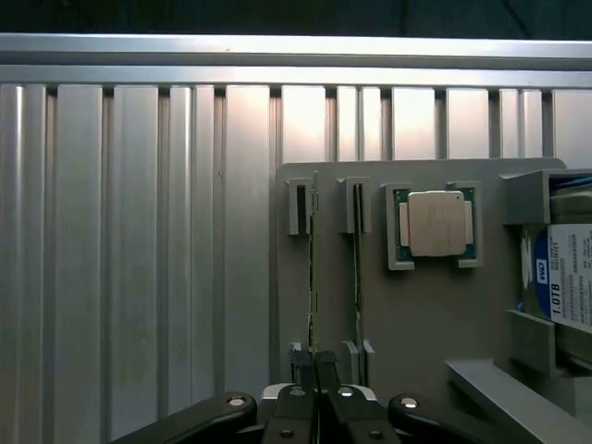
Query: The square silver processor chip: how wide? (Unit: meters) Just the number.
Result: 0.038
Query: Quick one: depth of the square silver processor chip? (Unit: meters) Just the number.
Result: 0.239
